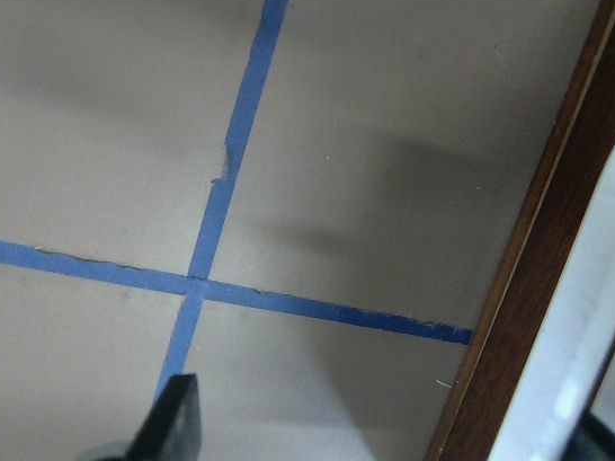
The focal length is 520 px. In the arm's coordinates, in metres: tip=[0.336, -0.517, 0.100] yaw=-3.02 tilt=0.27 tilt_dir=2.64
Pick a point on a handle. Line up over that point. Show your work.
Handle: at (597, 304)
Going straight down, the gripper lands at: (293, 258)
Error right in the picture ≈ 0.096 m
Error up in the picture ≈ 0.006 m (measured parallel to the ground, though from here the point appears below the landing spot)
Picture right, in the arm's axes = (cos(yaw), sin(yaw)) = (cos(-3.02), sin(-3.02)) = (-0.993, -0.121)
Picture up, in the arm's axes = (-sin(yaw), cos(yaw)) = (0.121, -0.993)
Move = error right * picture right + error up * picture up = 0.096 * (-0.993, -0.121) + 0.006 * (0.121, -0.993) = (-0.095, -0.018) m
Target = tip + move = (0.336, -0.517) + (-0.095, -0.018) = (0.241, -0.535) m
Length of the move = sqrt((-0.095)^2 + (-0.018)^2) = 0.097 m
Lined up before the move (within 0.02 m)? 0.097 >= 0.02, so no
